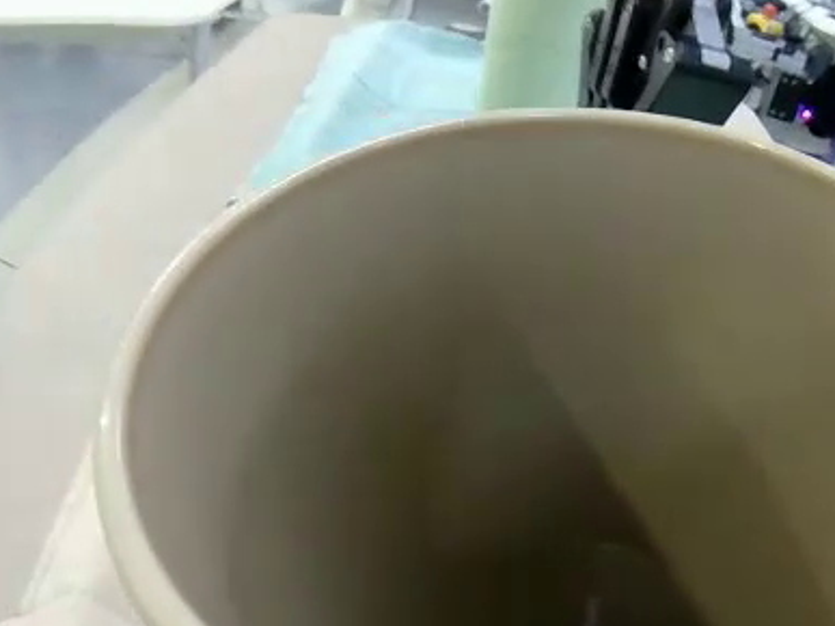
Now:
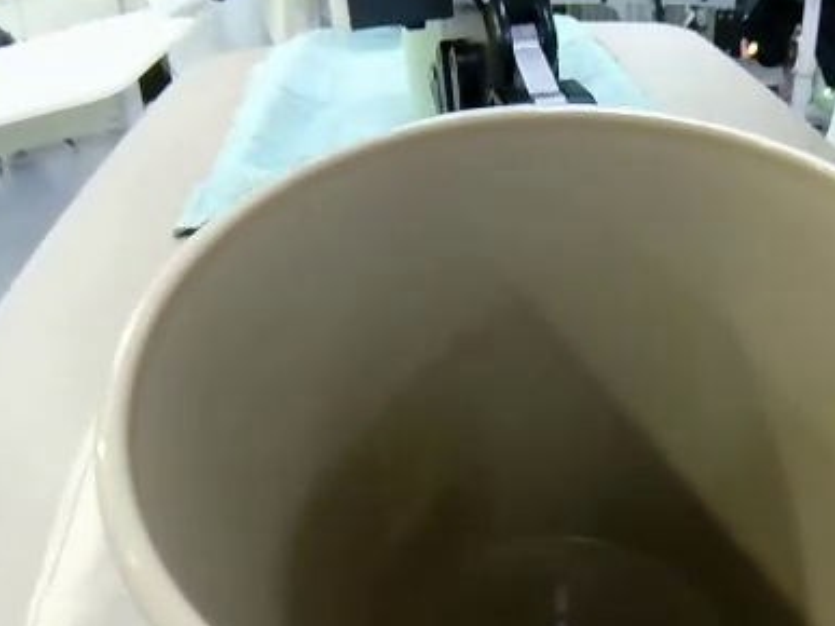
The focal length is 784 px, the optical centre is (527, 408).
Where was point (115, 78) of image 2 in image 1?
[193, 10]
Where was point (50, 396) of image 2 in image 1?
[87, 338]
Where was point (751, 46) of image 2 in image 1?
[806, 113]
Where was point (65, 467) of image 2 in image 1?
[93, 413]
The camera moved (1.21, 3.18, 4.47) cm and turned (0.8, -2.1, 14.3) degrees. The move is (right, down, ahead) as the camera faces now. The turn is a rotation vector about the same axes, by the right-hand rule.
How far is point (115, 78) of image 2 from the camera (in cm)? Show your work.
In image 1: (193, 10)
Lens distortion: too large to triangulate
Depth ≈ 87.6 cm
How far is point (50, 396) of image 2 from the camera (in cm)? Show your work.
In image 1: (87, 338)
Lens distortion: too large to triangulate
Depth ≈ 33.8 cm
